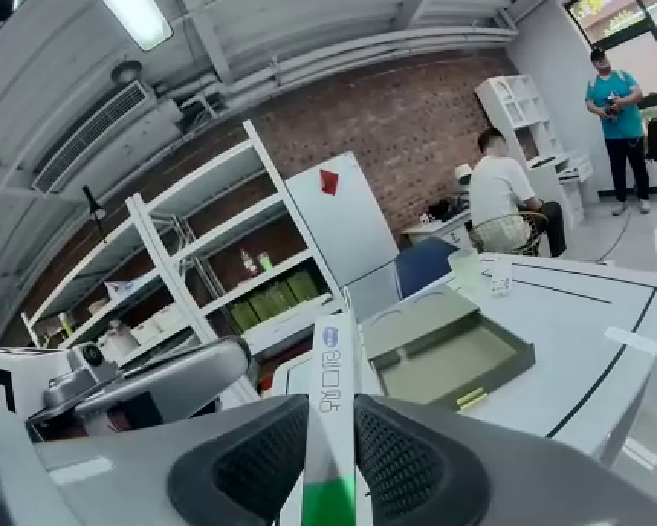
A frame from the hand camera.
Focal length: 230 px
(1) Give me the depth of the spot at column 307, row 256.
Solution: 1.56 m
(2) Of the open box at column 443, row 353 and the spot at column 474, row 155, which one is farther from the camera?
Solution: the spot at column 474, row 155
(3) I'm trying to tell which is farther from the camera, the spot at column 336, row 133 or the spot at column 133, row 240.
Solution: the spot at column 336, row 133
(4) Along the viewing direction, how far away is the spot at column 462, row 242?
Solution: 1.78 m
(5) Tell me how far it is between the open box at column 443, row 353 and the spot at column 289, row 156.
Solution: 2.20 m
